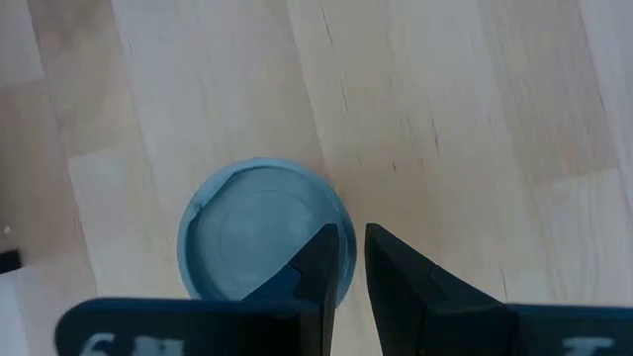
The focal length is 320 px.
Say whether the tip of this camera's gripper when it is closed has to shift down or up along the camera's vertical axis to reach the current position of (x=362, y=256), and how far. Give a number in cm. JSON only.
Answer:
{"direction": "down", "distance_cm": 2.0}

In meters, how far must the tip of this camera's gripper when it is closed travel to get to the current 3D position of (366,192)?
0.060

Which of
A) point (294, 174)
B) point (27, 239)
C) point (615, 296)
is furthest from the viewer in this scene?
point (27, 239)

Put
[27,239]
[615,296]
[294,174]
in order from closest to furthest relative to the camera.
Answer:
1. [294,174]
2. [615,296]
3. [27,239]

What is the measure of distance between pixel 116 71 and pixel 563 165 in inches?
9.47

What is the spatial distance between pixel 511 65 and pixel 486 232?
8.6 centimetres

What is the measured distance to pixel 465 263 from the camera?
16.3cm

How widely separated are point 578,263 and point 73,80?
0.285 meters

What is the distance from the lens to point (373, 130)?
0.542 ft

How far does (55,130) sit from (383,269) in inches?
7.74

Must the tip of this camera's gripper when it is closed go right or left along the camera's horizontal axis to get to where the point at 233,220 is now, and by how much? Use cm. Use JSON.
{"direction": "left", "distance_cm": 4.4}

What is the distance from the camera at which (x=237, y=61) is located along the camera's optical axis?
0.557ft

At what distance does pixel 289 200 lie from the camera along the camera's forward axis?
0.126 metres

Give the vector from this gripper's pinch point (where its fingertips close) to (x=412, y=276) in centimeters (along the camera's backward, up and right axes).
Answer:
(4.1, -0.1, 1.0)

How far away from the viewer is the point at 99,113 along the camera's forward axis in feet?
0.576

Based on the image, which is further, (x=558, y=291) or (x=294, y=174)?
(x=558, y=291)

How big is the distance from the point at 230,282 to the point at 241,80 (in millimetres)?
103

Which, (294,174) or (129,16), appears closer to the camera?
(294,174)

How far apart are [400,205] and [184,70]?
135 mm

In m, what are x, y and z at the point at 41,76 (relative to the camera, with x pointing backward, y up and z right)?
(-0.177, 0.059, -0.156)

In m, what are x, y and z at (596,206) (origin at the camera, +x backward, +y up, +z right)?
(-0.158, -0.012, 0.139)

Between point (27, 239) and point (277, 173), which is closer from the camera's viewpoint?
point (277, 173)

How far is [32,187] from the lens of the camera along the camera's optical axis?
0.179 m

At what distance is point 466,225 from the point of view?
16.3 centimetres

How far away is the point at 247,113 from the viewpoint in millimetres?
170

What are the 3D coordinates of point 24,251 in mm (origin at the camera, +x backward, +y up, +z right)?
(-180, -40, -168)

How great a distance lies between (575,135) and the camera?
0.520 feet
